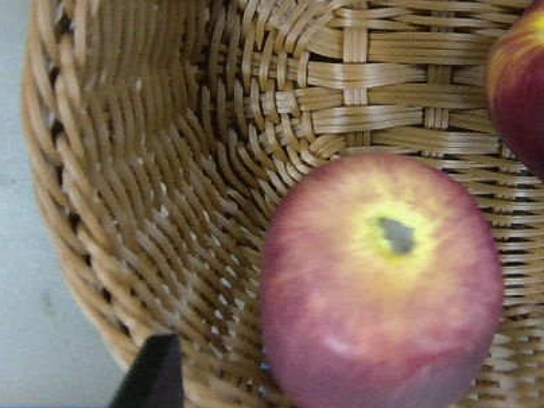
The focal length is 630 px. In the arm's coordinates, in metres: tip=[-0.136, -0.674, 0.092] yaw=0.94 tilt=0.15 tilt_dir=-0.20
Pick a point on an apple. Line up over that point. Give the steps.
Apple: at (380, 286)
Going straight down, the gripper lands at: (368, 345)
Gap right in the picture ~ 0.004 m
Gap up in the picture ~ 0.013 m
Picture right, in the arm's axes = (cos(yaw), sin(yaw)) = (cos(0.94), sin(0.94)) = (0.590, 0.808)
Picture up, in the arm's axes = (-sin(yaw), cos(yaw)) = (-0.808, 0.590)
Move = gap right * picture right + gap up * picture up = 0.004 * (0.590, 0.808) + 0.013 * (-0.808, 0.590) = (-0.008, 0.011) m
New position = tip + move = (-0.136, -0.674) + (-0.008, 0.011) = (-0.144, -0.663) m
Length of the move = sqrt((-0.008)**2 + 0.011**2) = 0.014 m
Lined up to begin with (within 0.02 m)? 0.014 < 0.02, so yes
